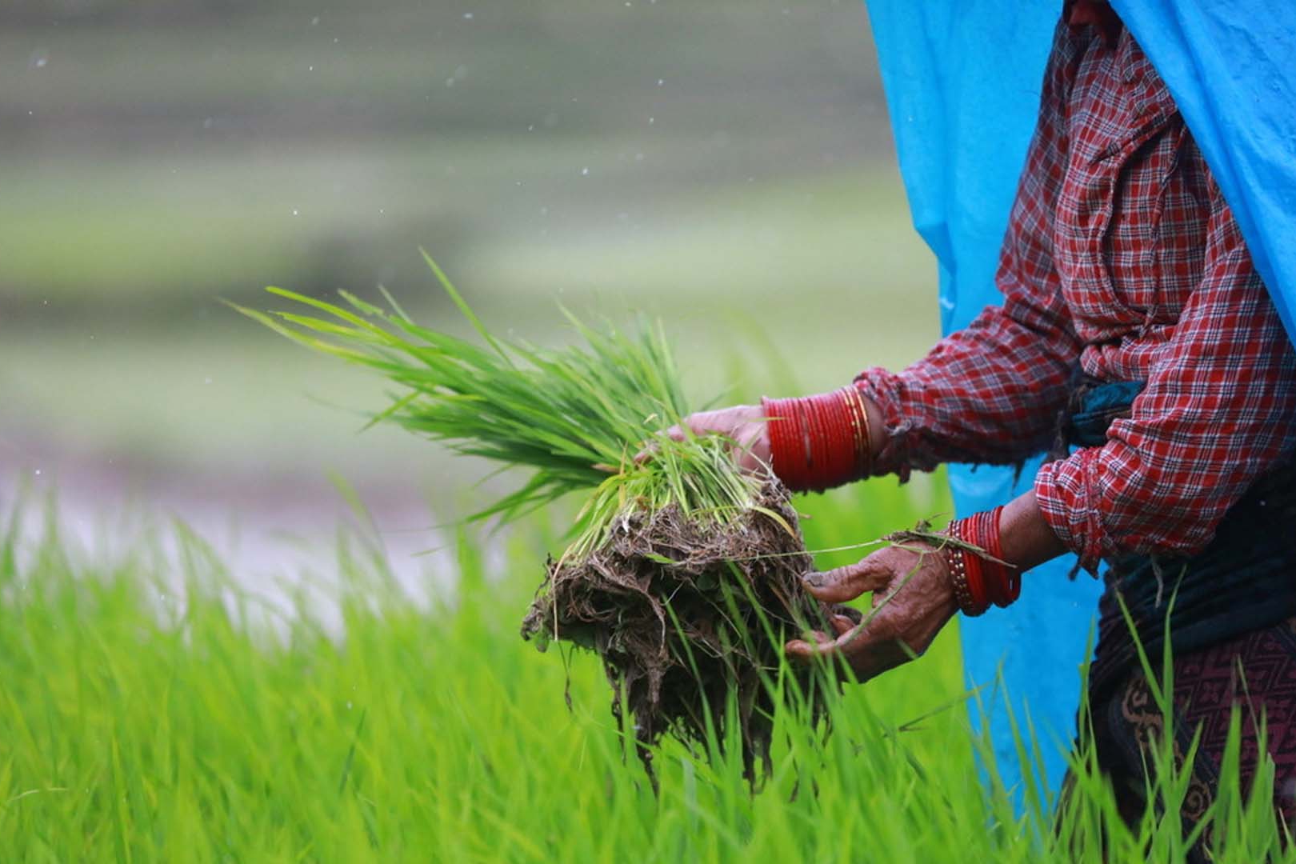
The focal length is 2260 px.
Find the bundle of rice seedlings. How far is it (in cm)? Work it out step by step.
Pixel: (638, 523)
Endpoints: (274, 288), (818, 703)
Size in pixels = sqrt((818 - 274)^2 + (703 - 288)^2) = 684 px
Physical size ≈ 49.9 cm
Depth = focal length * physical size / size in pixels = 2260 * 49.9 / 684 = 164.9 cm
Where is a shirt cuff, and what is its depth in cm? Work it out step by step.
Pixel: (1074, 506)
Endpoints: (1061, 460), (1094, 574)
Size in pixels = sqrt((1094 - 1061)^2 + (574 - 460)^2) = 119 px
Physical size ≈ 8.1 cm
Depth = focal length * physical size / size in pixels = 2260 * 8.1 / 119 = 153.8 cm
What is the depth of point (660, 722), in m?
1.652
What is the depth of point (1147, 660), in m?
1.630
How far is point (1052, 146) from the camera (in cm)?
172.7
